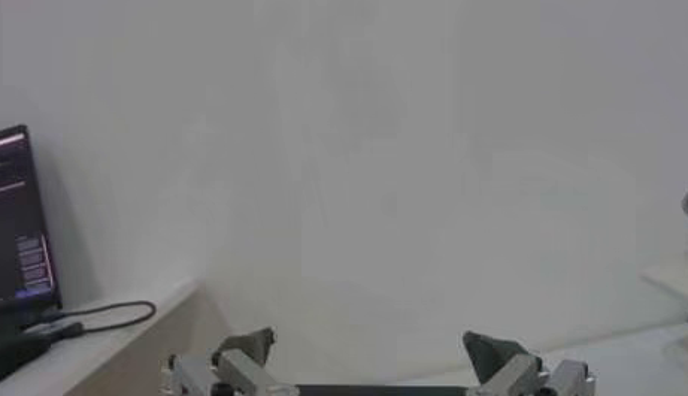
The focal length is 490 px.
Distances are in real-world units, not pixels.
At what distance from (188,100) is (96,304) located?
305 mm

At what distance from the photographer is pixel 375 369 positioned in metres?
0.654

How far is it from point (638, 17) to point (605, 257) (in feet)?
0.940

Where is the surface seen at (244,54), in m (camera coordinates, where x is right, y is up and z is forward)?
(-0.129, 0.184, 0.648)

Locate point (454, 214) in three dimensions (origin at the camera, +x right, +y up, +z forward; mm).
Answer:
(141, -21, 625)

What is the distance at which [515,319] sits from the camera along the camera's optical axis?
2.045 ft

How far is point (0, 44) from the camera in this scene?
2.285ft

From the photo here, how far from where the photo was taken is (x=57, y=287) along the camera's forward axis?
657 mm

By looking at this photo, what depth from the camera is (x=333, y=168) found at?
643mm

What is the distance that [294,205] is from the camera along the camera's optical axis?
2.145 ft

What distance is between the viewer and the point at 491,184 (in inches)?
24.26

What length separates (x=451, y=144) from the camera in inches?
24.39

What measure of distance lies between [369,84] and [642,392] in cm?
45.4

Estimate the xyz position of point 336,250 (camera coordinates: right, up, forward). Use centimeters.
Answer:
(-1.0, -7.0, 65.0)

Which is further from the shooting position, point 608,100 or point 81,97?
point 81,97

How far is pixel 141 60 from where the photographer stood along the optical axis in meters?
0.669

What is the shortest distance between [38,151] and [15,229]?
0.114m

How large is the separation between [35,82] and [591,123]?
0.739 metres

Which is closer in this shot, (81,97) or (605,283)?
(605,283)

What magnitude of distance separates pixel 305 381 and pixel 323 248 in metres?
0.189

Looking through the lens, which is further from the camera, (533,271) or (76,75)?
(76,75)
